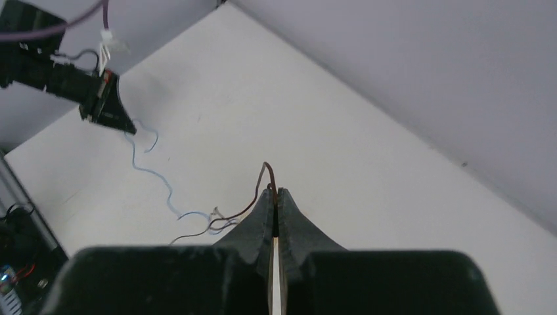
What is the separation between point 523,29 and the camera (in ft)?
1.236

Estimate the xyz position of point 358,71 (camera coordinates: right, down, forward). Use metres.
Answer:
(0.187, -0.207, 0.662)

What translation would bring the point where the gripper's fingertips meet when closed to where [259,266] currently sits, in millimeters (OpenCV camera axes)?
(-2, -2, -107)

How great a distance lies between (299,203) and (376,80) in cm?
32.7

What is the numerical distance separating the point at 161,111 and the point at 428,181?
2.076 feet

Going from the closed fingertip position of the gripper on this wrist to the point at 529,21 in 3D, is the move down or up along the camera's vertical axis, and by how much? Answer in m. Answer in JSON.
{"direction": "up", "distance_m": 0.198}

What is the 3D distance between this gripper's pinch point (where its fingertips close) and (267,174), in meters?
0.468

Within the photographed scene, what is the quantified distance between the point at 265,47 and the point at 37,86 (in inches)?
19.91

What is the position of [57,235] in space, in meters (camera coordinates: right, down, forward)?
(-0.461, 0.156, 0.584)

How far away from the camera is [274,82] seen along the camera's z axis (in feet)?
2.346

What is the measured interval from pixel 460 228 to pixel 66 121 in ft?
3.027

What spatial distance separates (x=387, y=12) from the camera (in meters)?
0.506

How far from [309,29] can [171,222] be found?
547 millimetres

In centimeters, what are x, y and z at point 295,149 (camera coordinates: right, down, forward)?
(3.6, -2.3, 63.8)

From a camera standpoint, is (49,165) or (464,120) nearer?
(464,120)

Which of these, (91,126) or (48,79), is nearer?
(48,79)

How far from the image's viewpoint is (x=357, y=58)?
63.7 cm

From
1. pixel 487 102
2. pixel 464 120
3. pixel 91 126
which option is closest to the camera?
pixel 487 102

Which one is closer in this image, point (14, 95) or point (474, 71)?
point (474, 71)

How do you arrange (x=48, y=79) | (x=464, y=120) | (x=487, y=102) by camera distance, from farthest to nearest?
1. (x=464, y=120)
2. (x=487, y=102)
3. (x=48, y=79)

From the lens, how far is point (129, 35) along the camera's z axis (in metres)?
0.744

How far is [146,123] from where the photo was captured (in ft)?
2.236

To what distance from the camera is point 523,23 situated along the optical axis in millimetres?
372

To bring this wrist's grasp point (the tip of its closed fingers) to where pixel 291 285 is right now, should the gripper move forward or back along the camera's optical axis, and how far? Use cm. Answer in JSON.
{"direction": "back", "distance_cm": 10.0}

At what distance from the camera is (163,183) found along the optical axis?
0.618 metres

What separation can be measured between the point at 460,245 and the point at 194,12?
0.901 meters

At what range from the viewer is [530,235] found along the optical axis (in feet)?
1.786
